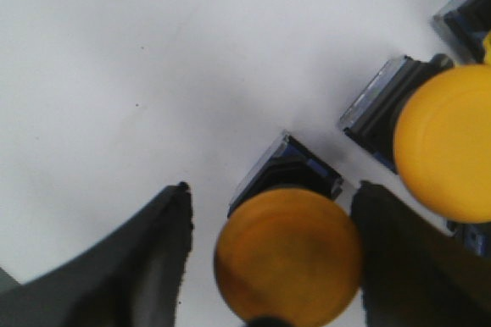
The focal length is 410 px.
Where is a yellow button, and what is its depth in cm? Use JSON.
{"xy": [468, 137], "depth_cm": 9.9}
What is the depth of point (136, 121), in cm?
17.6
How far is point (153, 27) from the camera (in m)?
0.171
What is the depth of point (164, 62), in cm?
17.3
